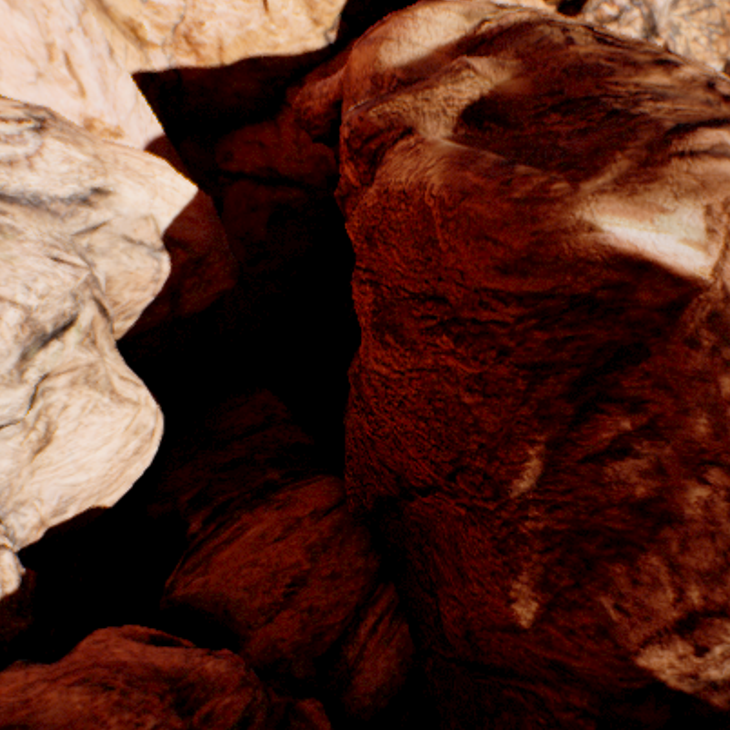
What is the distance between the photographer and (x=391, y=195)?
1062 cm

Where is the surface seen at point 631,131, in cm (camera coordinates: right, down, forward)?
(401, -341, 872)

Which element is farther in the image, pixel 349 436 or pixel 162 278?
pixel 349 436

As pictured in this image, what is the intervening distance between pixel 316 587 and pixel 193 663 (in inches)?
246

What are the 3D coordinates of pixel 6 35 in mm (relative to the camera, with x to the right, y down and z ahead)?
(-6971, -6387, 13594)

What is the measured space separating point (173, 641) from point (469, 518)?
5.06m

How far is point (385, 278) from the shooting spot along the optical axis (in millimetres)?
10913

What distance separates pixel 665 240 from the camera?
7333 millimetres

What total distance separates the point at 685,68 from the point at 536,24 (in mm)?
4548

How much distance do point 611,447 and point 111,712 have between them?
691cm

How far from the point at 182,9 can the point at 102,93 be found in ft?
36.8

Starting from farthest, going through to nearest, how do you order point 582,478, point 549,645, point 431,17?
point 431,17 → point 549,645 → point 582,478

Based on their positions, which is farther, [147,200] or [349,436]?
[349,436]

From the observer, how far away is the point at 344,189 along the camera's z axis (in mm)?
12999

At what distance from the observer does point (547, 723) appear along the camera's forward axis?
893 cm

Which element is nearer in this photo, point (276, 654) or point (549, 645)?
point (549, 645)

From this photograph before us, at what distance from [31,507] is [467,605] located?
7.32m

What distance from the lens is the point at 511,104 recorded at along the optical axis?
39.5 ft

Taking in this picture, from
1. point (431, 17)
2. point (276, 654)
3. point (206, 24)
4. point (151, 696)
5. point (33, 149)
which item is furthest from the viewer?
point (206, 24)

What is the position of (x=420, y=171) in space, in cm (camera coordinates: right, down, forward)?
(102, -316, 1022)

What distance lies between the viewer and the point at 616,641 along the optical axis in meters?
7.85

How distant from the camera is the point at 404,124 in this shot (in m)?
11.9

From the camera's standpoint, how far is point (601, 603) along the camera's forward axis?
787 cm
